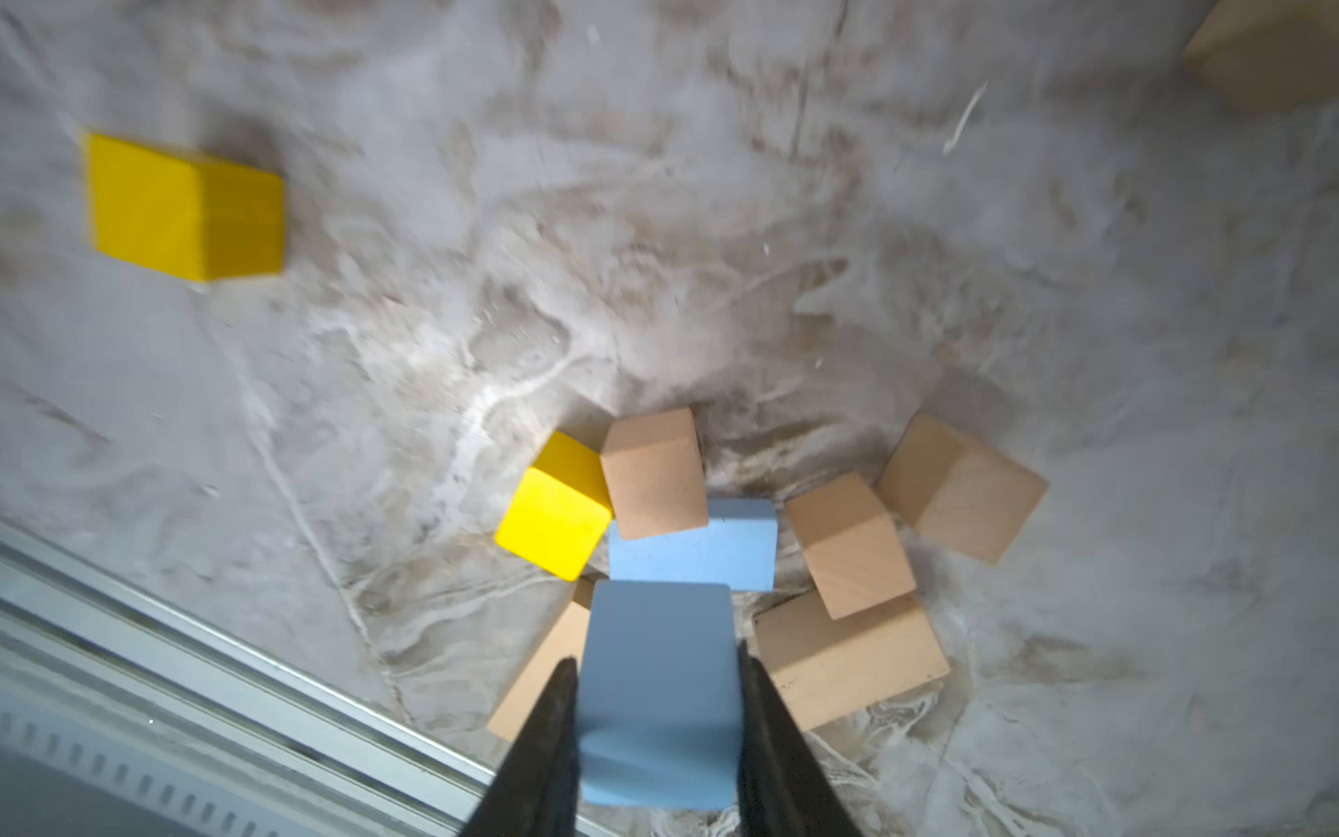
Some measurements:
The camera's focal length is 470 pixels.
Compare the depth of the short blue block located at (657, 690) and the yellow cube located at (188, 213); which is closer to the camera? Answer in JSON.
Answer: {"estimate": "short blue block"}
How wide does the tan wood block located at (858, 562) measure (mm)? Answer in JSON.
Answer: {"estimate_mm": 29}
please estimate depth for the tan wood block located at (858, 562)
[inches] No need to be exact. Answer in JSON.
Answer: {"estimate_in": 6}
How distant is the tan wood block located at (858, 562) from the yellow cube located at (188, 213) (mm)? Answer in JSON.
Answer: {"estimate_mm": 213}
